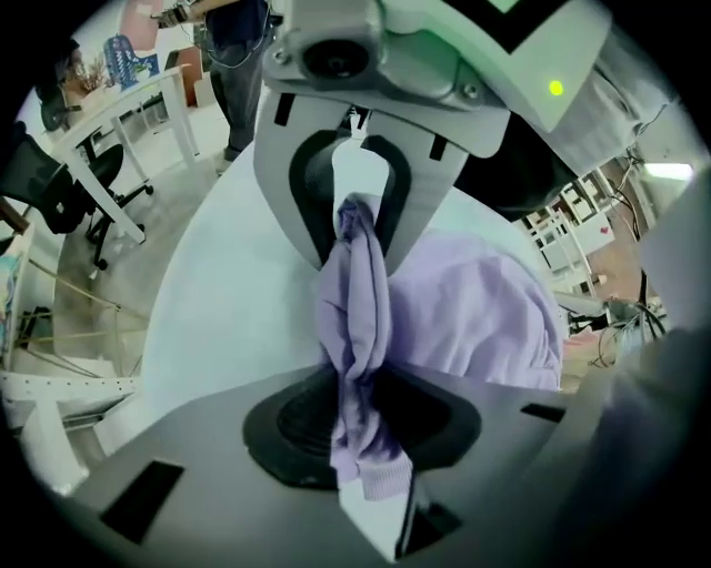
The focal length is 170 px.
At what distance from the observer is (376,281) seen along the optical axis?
97 millimetres

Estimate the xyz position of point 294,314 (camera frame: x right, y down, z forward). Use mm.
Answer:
(-44, 23, 117)

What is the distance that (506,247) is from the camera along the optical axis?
23.2cm

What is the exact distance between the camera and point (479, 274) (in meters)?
0.140

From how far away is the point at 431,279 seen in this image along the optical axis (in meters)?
0.131

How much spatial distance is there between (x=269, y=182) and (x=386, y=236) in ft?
0.221

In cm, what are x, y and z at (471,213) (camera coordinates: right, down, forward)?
(20.0, -12.0, 24.3)

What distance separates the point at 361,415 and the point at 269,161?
0.143m

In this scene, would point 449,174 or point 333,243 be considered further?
point 333,243

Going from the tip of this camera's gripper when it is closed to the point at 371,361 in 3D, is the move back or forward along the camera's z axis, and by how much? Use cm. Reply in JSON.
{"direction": "back", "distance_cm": 2.2}

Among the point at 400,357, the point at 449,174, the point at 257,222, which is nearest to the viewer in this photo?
the point at 449,174

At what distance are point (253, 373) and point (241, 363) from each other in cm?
1.1

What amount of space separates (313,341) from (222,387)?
7.3 cm

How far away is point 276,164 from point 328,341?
0.098 metres

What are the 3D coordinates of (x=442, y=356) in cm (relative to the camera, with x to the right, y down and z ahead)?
(6.5, 5.6, 11.1)

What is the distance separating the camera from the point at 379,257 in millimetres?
99

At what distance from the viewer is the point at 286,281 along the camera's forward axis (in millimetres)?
123

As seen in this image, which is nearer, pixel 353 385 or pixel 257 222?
pixel 353 385

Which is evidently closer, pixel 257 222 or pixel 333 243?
pixel 333 243

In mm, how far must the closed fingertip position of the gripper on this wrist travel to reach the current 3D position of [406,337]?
31

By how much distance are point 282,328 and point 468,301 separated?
15.2 centimetres

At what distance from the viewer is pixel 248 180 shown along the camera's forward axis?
145 mm

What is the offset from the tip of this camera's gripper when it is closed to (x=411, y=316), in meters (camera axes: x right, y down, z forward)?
(0.033, -0.028, 0.009)

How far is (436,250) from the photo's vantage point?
0.457ft

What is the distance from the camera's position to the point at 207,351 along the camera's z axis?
0.089m

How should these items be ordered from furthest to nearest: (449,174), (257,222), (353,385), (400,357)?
(257,222) → (400,357) → (353,385) → (449,174)

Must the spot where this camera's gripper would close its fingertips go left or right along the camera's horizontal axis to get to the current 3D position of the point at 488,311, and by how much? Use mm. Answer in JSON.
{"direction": "right", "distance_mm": 115}
